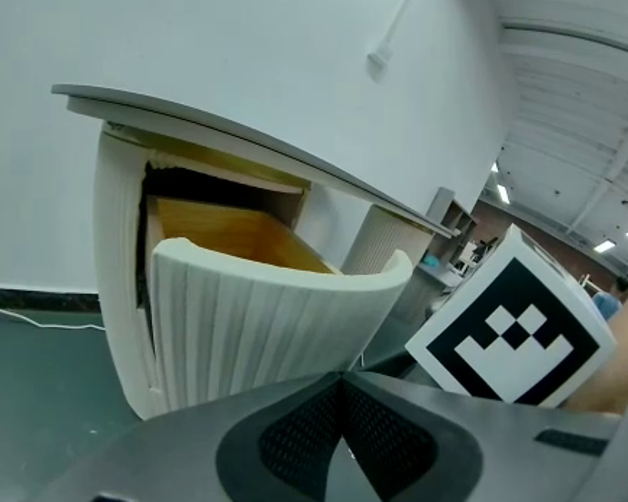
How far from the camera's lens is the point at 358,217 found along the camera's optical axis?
1.14 metres

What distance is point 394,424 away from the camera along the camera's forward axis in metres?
0.06

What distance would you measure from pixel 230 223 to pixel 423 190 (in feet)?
4.54

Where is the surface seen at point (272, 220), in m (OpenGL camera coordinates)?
(-0.077, 0.057, -0.403)

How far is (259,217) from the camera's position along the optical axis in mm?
395

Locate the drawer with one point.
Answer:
(262, 310)

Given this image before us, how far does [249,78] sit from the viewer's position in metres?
0.61

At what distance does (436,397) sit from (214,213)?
13.92 inches

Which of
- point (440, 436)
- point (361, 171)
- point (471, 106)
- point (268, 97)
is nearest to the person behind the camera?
point (440, 436)

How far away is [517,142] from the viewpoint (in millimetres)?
2283

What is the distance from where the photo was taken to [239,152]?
0.589ft

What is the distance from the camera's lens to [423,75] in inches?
35.25

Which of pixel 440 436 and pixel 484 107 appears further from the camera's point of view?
pixel 484 107

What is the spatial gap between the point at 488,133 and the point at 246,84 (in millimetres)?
1999

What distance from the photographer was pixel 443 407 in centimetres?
5.6

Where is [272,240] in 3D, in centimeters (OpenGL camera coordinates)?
(-7.6, 1.9, -40.2)

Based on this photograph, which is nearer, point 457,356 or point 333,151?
point 457,356

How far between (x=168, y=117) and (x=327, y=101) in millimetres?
820
